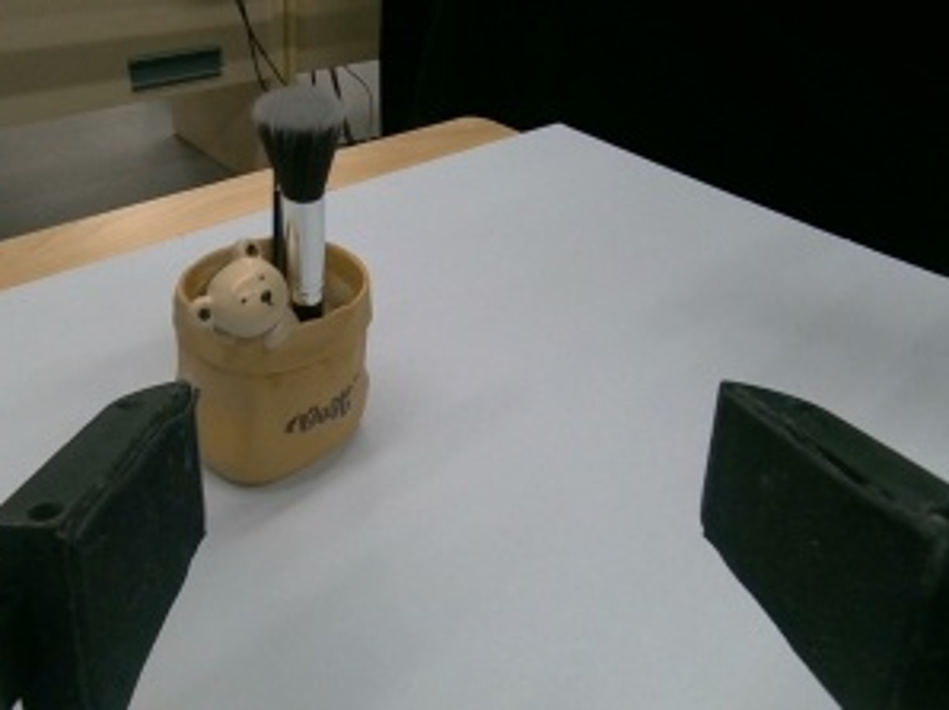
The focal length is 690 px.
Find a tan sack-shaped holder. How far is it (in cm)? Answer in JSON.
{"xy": [281, 390], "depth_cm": 26.3}
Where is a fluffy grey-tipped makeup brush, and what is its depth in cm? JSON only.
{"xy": [297, 113], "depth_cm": 19.8}
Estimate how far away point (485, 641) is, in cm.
24.5
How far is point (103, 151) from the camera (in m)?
2.004
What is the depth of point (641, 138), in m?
1.275
